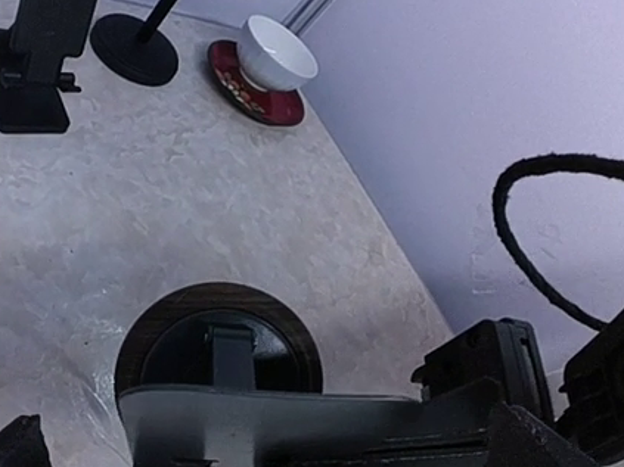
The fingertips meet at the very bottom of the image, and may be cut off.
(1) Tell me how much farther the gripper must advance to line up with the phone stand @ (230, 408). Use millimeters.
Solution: 14 millimeters
